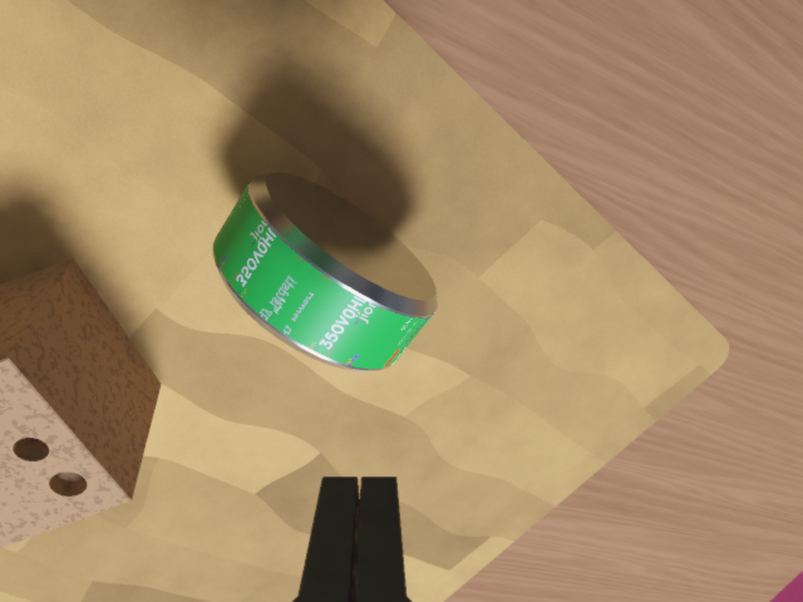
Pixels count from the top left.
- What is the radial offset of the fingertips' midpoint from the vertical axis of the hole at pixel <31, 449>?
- ~4.5 inches.
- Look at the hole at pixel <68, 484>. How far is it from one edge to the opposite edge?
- ~0.5 inches.
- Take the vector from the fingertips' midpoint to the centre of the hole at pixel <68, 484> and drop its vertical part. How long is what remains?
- ~4.6 inches.
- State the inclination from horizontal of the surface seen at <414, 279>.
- ~90°.
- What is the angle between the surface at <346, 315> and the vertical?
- ~88°.
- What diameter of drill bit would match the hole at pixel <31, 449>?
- ~0.4 inches.
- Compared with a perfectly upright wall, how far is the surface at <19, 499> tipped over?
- ~90°.
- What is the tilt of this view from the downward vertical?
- ~32°.
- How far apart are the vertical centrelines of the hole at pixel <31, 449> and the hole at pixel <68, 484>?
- ~0.8 inches.
